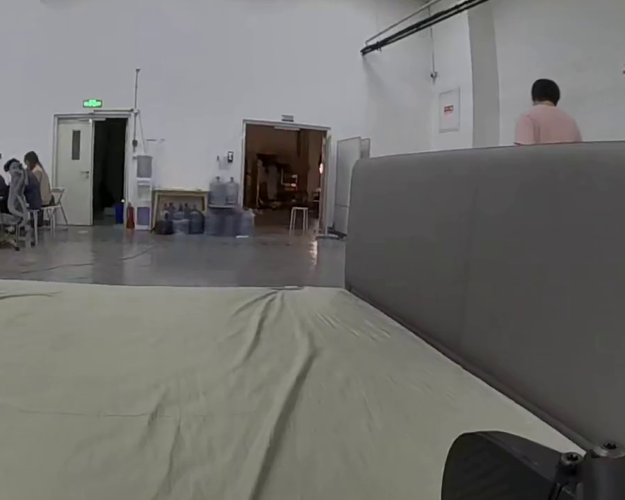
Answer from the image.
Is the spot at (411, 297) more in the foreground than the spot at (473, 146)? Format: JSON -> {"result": true}
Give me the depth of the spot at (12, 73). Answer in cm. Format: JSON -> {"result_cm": 529}
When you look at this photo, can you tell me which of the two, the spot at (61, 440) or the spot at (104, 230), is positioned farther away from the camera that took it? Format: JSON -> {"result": "spot at (104, 230)"}
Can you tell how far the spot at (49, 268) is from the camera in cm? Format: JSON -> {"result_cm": 336}
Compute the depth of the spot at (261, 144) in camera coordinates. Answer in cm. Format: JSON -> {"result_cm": 764}
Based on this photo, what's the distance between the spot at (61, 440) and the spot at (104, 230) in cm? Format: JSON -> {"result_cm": 645}
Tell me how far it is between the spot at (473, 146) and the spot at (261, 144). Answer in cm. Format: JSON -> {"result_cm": 413}
